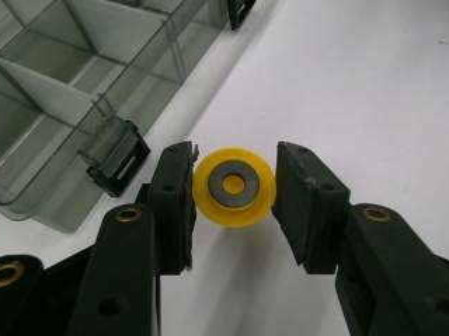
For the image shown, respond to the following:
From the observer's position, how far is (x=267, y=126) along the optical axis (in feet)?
0.494

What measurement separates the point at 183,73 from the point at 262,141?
0.057 meters

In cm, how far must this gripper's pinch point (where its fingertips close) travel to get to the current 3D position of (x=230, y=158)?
1.6

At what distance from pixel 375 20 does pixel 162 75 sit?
0.425 ft

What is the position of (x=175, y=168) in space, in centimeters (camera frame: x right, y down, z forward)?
(-1.4, 0.0, 8.6)

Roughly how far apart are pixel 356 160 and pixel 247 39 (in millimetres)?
95

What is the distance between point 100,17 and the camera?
15.1cm

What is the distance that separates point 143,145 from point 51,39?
0.079 metres

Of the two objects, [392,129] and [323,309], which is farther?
[392,129]

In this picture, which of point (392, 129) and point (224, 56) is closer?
point (392, 129)

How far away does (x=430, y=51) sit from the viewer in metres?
0.165

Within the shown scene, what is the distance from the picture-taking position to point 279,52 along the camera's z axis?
173 mm

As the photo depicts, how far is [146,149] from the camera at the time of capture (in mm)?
139

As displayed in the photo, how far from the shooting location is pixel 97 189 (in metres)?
0.133

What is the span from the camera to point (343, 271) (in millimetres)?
75

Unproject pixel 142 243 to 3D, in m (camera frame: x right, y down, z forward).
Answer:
(-0.017, 0.016, 0.061)

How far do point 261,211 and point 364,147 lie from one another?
76mm

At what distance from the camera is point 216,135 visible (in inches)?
5.93

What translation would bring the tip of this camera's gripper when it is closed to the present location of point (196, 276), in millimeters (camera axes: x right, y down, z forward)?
(-17, 41, 9)

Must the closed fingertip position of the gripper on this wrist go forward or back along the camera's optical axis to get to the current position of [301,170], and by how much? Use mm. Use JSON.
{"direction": "back", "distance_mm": 27}

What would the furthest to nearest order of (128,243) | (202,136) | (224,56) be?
1. (224,56)
2. (202,136)
3. (128,243)

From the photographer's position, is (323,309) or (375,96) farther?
(375,96)

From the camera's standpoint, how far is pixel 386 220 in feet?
0.229

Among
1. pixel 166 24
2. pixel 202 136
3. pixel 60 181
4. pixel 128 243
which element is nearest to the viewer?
pixel 128 243

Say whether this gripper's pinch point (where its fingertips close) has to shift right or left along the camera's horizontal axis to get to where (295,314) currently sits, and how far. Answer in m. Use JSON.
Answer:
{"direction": "right", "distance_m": 0.020}

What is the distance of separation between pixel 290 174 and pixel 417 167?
79 millimetres

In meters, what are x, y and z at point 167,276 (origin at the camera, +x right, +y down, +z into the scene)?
(-0.023, 0.044, 0.121)
